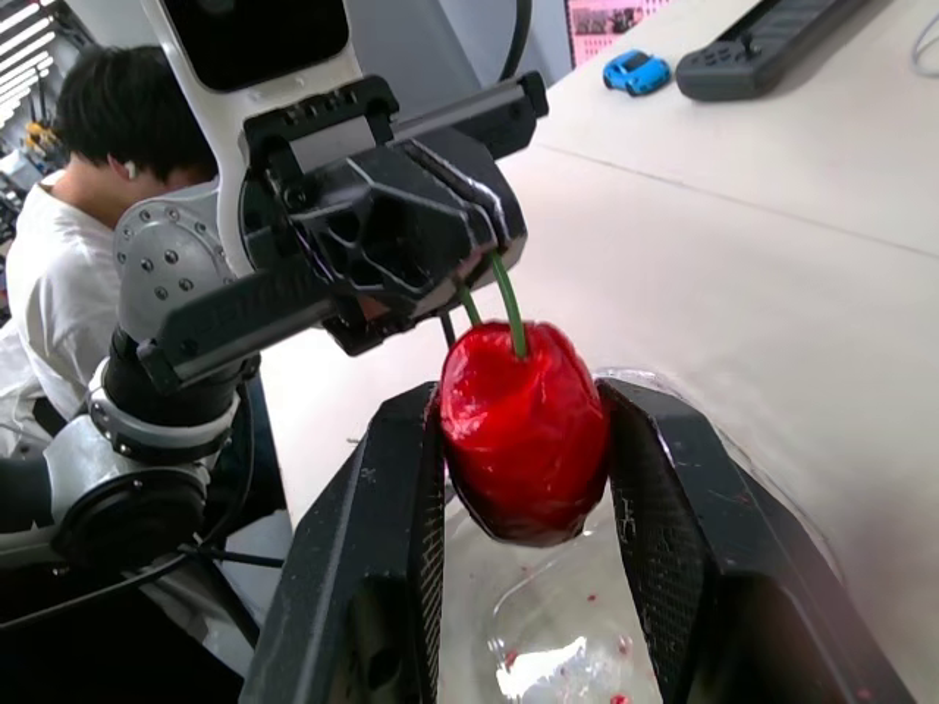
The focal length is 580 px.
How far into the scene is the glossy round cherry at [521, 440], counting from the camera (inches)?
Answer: It's about 3.0 inches away.
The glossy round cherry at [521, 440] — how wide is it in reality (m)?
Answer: I'd estimate 0.023 metres.
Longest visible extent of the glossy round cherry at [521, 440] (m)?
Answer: I'd say 0.034 metres.
